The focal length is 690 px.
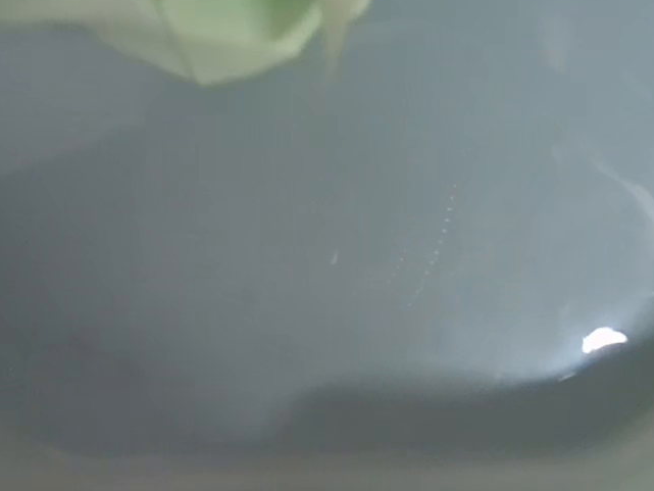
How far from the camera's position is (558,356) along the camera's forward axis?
90 mm

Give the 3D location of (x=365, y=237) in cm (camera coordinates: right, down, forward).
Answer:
(0.5, -0.1, 8.3)

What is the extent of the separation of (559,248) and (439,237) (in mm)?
16

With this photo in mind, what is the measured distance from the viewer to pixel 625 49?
0.080 metres

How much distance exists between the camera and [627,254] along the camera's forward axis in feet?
0.287

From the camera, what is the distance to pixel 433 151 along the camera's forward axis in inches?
3.19

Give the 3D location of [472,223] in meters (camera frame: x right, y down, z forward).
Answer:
(0.018, -0.002, 0.084)

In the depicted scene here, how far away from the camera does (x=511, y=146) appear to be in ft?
0.268

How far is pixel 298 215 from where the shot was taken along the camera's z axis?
0.082 m

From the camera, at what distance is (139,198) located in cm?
8.1

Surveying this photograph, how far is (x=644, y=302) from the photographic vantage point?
8.9 centimetres

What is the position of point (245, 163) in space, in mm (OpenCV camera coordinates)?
(-9, -9, 80)

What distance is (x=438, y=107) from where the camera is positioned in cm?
8.0
